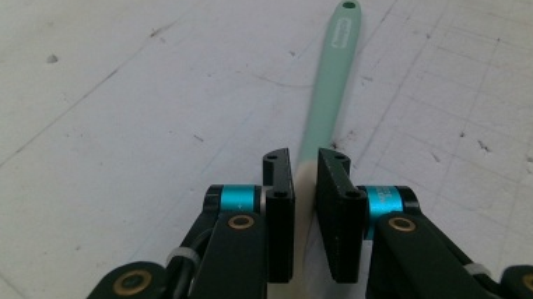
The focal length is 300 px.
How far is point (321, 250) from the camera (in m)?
0.101
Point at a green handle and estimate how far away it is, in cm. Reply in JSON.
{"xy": [343, 27], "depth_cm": 15.9}
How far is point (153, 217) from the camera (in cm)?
11.1
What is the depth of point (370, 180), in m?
0.115
